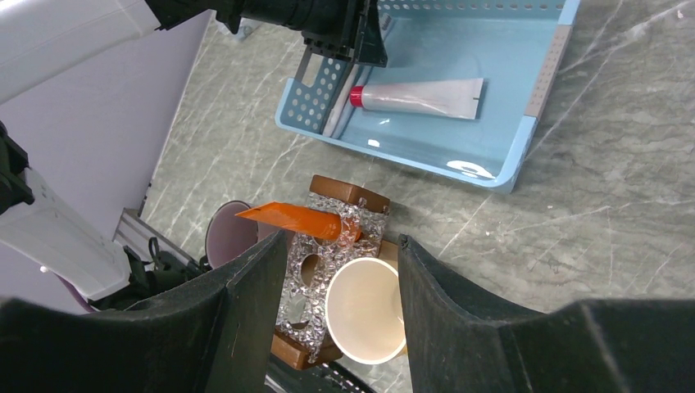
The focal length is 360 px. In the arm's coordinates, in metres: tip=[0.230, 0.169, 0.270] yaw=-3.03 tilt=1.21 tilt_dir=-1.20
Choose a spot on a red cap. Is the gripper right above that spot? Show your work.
Red cap: at (356, 93)
Spot straight below the gripper: (489, 268)
Offset right in the image ≈ -0.137 m
Offset up in the image ≈ 0.223 m
Image right, in the arm's axes = (cos(yaw), sin(yaw)) = (cos(-3.03), sin(-3.03)) = (-0.994, -0.111)
Image up, in the arm's axes = (-sin(yaw), cos(yaw)) = (0.111, -0.994)
Move = offset right × image right + offset up × image up = -0.137 × (-0.994, -0.111) + 0.223 × (0.111, -0.994) = (0.161, -0.206) m
Target = tip + move = (0.230, 0.169) + (0.161, -0.206) = (0.391, -0.037) m
Length of the move = √(0.161² + (-0.206)²) = 0.261 m
Lined up (within 0.02 m)? 0.261 ≥ 0.02, so no
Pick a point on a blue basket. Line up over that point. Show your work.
Blue basket: at (496, 41)
Spot straight below the gripper: (489, 268)
Offset right in the image ≈ 0.032 m
Offset up in the image ≈ 0.250 m
Image right, in the arm's axes = (cos(yaw), sin(yaw)) = (cos(-3.03), sin(-3.03)) = (-0.994, -0.111)
Image up, in the arm's axes = (-sin(yaw), cos(yaw)) = (0.111, -0.994)
Move = offset right × image right + offset up × image up = 0.032 × (-0.994, -0.111) + 0.250 × (0.111, -0.994) = (-0.004, -0.252) m
Target = tip + move = (0.230, 0.169) + (-0.004, -0.252) = (0.226, -0.083) m
Length of the move = √((-0.004)² + (-0.252)²) = 0.252 m
Lined up to begin with (within 0.02 m)? 0.252 ≥ 0.02, so no
